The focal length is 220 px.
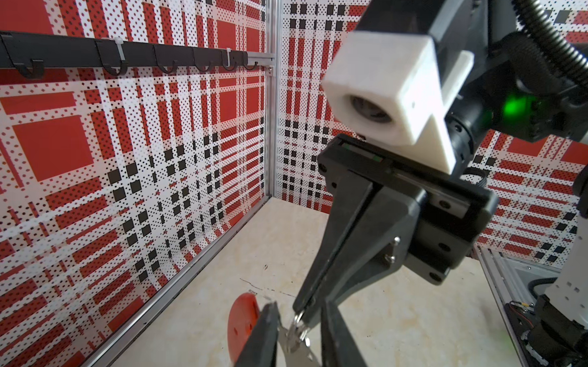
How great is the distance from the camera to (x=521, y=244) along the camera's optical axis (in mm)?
660

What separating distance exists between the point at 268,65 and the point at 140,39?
36.8 centimetres

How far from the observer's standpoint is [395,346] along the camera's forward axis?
0.44 metres

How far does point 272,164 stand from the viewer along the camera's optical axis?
2.881ft

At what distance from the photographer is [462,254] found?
0.12 meters

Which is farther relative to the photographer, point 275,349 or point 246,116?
point 246,116

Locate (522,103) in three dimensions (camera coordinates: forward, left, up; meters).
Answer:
(0.158, -0.165, 0.054)

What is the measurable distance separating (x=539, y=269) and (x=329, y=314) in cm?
93.1

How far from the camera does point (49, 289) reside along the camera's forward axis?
349mm

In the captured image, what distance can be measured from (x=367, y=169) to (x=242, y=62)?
52.8 centimetres

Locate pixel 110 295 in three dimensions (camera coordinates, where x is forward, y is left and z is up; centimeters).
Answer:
(44.6, 35.8, -20.5)

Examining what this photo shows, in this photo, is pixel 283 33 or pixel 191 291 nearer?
pixel 191 291

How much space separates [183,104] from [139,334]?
0.44 metres

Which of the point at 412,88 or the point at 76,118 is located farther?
the point at 76,118

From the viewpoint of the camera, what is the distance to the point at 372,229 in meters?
0.12

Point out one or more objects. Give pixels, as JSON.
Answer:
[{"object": "red segment", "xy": [241, 324]}]

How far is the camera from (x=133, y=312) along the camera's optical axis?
1.618 feet

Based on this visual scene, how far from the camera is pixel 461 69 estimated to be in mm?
86
